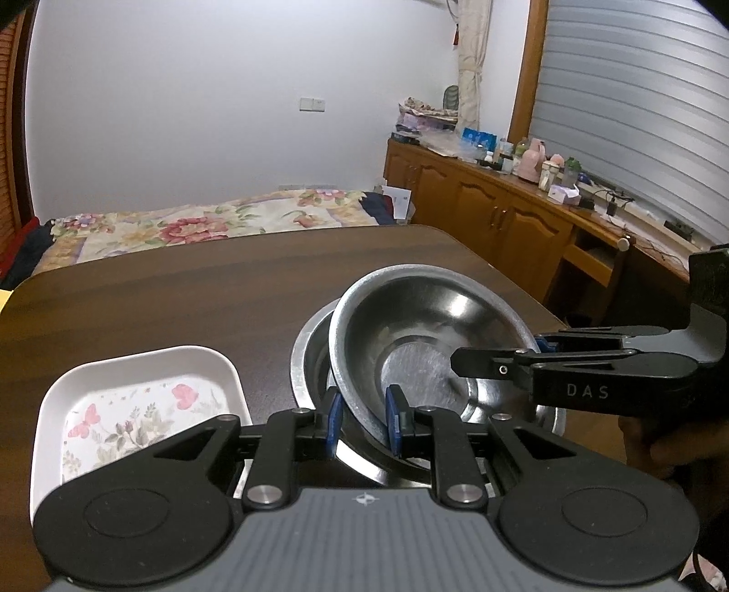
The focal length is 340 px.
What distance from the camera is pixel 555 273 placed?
1.268 metres

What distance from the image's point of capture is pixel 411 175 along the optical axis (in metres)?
2.095

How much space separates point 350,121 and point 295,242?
204.3 cm

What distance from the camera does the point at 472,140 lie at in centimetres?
188.0

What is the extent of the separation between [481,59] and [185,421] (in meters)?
2.501

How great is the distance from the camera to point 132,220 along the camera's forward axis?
1110 mm

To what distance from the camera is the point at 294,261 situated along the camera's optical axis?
406 mm

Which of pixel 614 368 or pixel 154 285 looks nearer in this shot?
pixel 614 368

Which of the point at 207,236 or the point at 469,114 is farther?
the point at 469,114

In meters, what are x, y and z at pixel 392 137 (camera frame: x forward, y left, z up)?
(2.215, -0.171, 1.307)

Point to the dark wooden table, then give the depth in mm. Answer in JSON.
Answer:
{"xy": [182, 310], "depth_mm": 301}

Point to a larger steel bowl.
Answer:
[310,351]

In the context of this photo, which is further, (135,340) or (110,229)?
(110,229)

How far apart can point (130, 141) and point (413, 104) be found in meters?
1.894

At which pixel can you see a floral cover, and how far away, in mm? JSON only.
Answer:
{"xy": [205, 223], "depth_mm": 1140}

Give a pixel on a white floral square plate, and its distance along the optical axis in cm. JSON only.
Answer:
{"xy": [137, 410], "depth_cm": 18.5}

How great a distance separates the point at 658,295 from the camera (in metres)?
0.551

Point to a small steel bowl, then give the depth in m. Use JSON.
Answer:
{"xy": [424, 337], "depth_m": 0.220}

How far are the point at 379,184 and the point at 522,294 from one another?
2223 mm

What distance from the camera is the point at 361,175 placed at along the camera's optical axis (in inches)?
92.40

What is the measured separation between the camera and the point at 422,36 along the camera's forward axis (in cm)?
180.7

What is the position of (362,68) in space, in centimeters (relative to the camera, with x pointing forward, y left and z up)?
(184.6, 4.4, 168.7)
